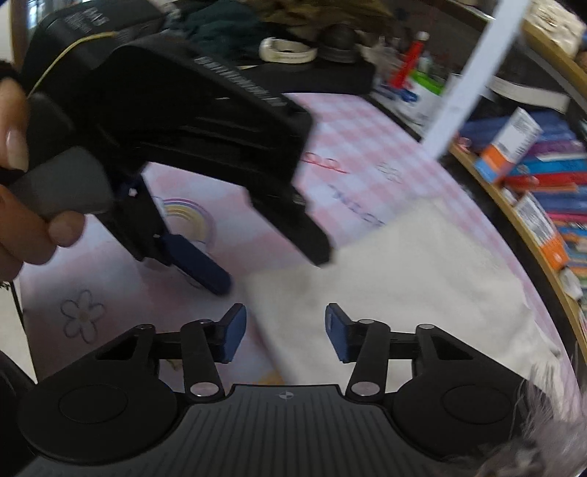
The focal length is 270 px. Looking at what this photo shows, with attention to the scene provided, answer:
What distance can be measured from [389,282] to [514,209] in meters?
0.328

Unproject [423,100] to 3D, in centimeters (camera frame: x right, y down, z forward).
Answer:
(27.5, -28.4, 43.6)

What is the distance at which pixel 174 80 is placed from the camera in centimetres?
7.2

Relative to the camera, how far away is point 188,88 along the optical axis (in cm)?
7.5

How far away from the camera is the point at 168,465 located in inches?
1.23

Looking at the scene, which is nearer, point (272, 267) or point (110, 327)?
point (110, 327)

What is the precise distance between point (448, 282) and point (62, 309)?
1.152ft

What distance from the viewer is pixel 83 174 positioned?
8.2 centimetres

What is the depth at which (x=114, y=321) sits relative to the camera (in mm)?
155

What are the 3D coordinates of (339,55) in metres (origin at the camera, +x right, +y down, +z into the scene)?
(0.101, -0.345, 0.406)

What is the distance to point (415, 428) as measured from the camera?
0.041m

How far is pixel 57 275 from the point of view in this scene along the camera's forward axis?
0.157 m

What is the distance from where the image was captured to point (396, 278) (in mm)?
234

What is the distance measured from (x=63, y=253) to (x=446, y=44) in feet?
2.637

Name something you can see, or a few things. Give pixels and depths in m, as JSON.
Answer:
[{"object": "black box", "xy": [312, 70], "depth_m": 0.403}]

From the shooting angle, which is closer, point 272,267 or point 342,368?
point 342,368

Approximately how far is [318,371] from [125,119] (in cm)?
18.3

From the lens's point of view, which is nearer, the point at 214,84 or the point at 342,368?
the point at 214,84
